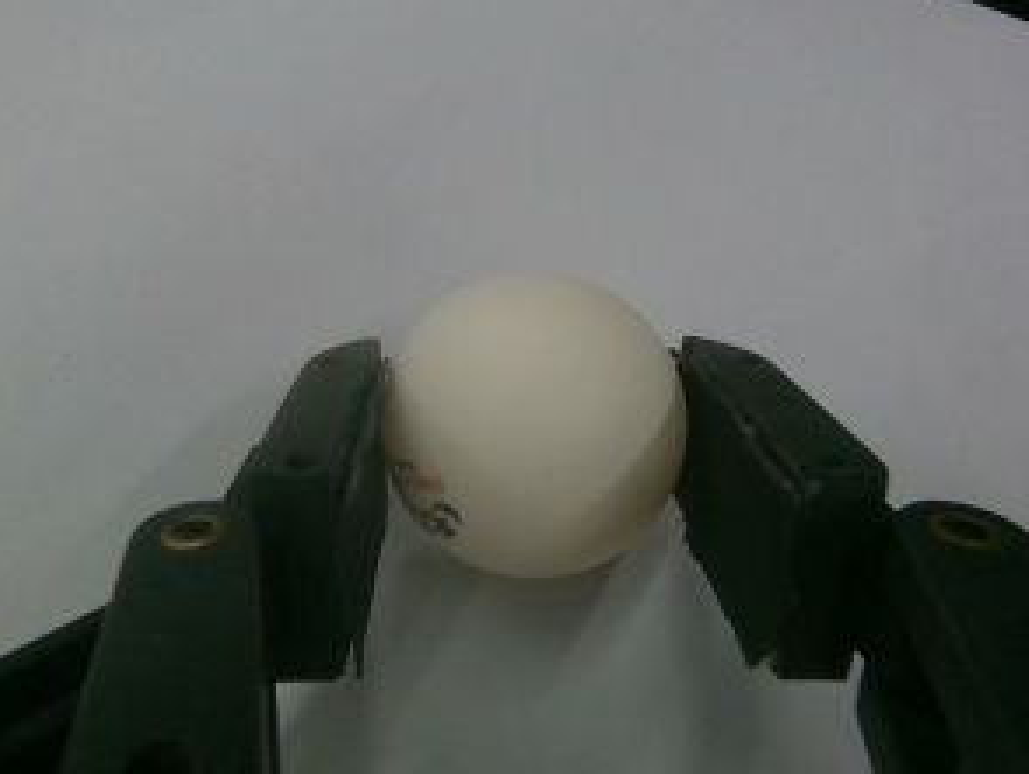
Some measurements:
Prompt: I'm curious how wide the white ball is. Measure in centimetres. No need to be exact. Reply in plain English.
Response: Side to side, the width of the white ball is about 3 cm.

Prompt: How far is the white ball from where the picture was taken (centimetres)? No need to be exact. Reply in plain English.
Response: By my estimate, the white ball is 7 cm from the camera.

